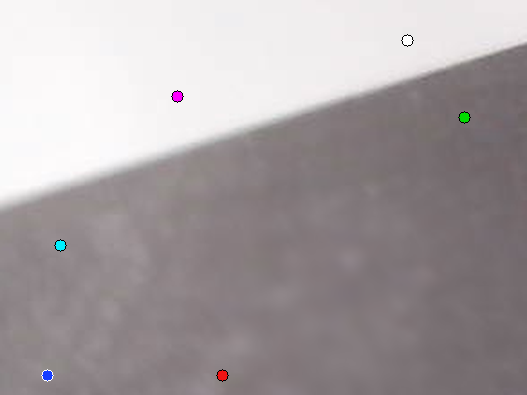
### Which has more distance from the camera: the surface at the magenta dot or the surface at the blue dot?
The surface at the magenta dot.

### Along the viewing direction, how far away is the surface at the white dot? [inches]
27.0 inches.

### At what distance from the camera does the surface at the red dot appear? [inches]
16.0 inches.

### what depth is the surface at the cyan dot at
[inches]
25.3 inches.

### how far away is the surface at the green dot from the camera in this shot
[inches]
23.5 inches.

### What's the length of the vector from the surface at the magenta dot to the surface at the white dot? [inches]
7.8 inches.

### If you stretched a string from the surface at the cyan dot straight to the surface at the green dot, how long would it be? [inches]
12.6 inches.

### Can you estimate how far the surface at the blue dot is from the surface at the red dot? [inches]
4.8 inches.

